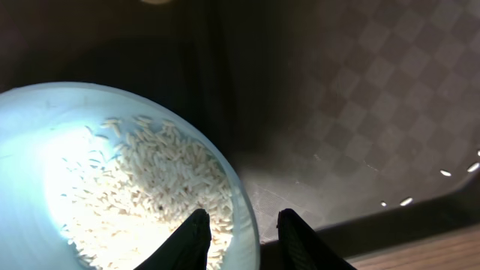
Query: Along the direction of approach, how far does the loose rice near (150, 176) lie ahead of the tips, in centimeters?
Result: Around 2.5 cm.
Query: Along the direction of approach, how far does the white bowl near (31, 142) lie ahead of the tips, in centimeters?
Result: Around 2.5 cm.
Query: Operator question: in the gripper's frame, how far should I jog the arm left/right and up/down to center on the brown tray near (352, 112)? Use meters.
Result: 0.058 m right / 0.028 m up.
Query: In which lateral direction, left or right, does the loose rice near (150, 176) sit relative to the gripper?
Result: Left.
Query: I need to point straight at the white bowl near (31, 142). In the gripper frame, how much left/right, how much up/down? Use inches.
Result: 3.7 in left / 0.8 in up.
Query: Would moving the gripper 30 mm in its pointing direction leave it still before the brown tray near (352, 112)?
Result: Yes.
